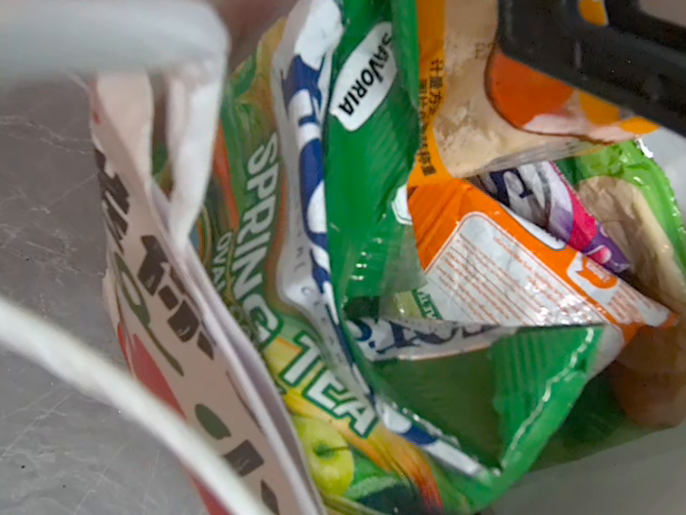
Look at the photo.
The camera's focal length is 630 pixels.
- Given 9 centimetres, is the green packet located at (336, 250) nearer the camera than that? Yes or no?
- No.
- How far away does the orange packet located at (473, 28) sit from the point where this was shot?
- About 14.8 centimetres.
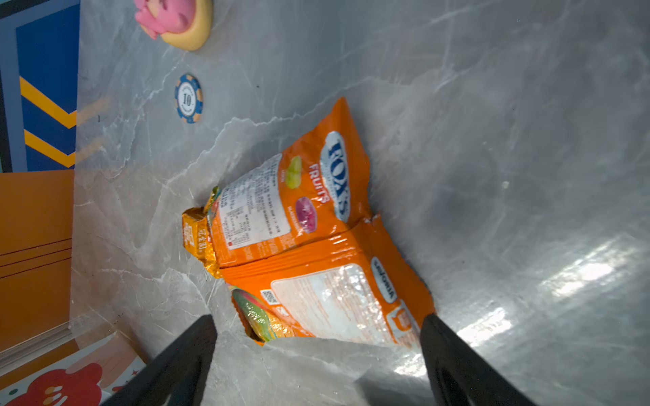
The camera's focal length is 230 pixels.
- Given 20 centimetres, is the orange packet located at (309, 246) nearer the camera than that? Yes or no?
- Yes.
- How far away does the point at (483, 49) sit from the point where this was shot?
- About 10.3 centimetres.
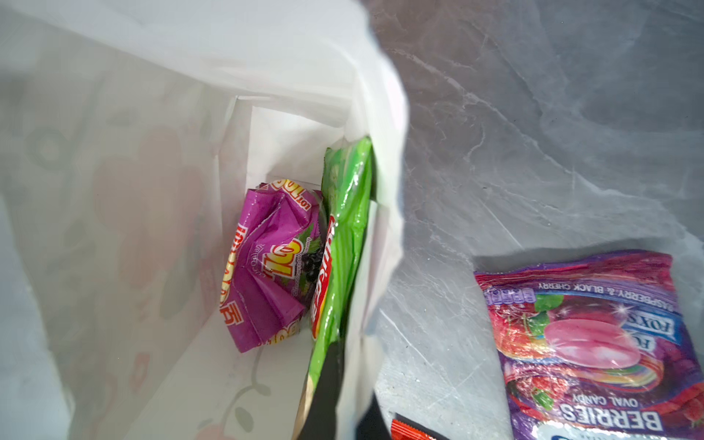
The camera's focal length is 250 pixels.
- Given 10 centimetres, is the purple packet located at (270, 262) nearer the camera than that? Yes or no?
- No.
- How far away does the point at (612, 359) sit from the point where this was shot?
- About 18.3 centimetres.
